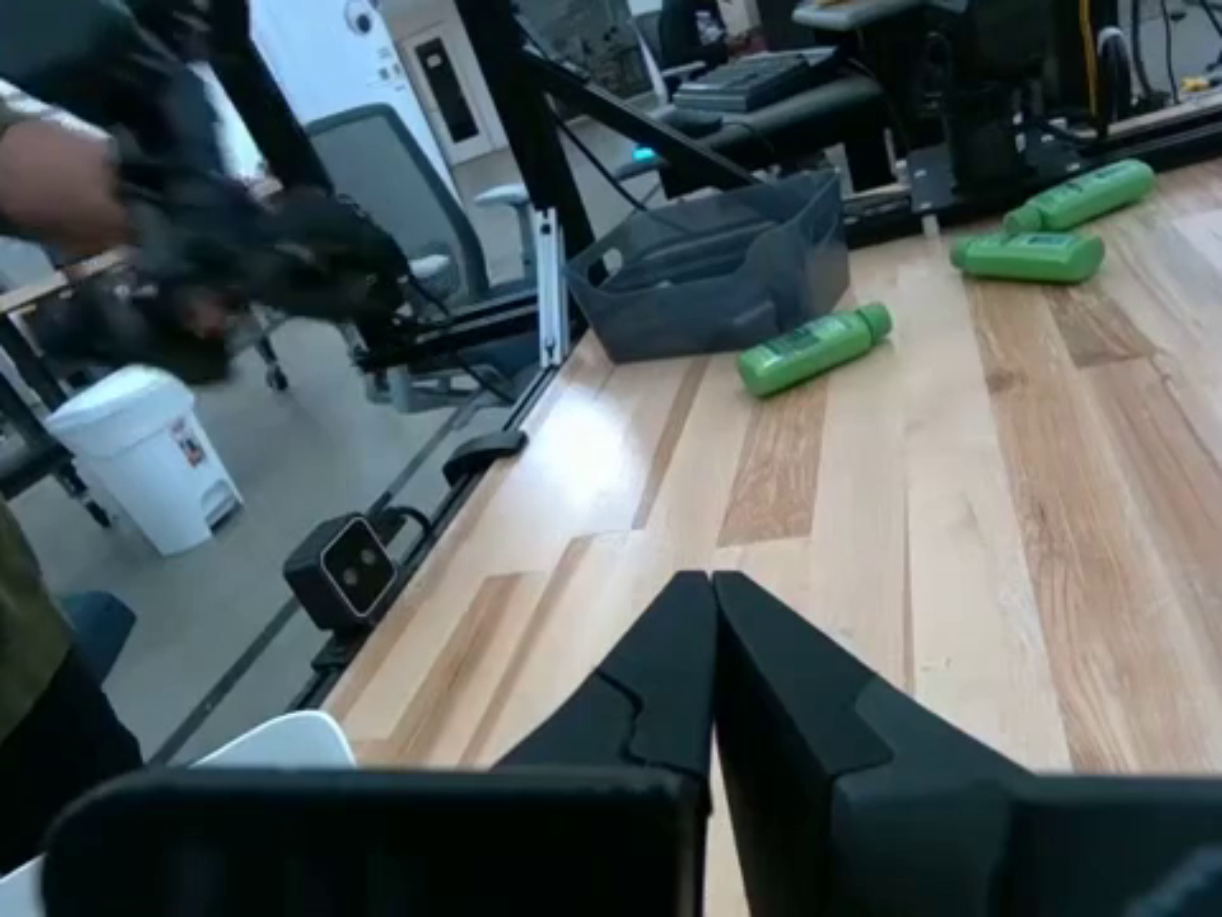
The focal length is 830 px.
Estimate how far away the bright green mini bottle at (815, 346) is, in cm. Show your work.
Physical size ~ 10.2 cm
Edges: (742, 379), (887, 316)
Size in pixels = sqrt((887 - 742)**2 + (379 - 316)**2) = 158 px
Distance from the camera = focal length * physical size / size in pixels = 830 * 10.2 / 158 = 53.6 cm
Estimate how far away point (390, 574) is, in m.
0.46
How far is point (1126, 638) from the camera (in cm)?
27.7
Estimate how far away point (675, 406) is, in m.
0.56
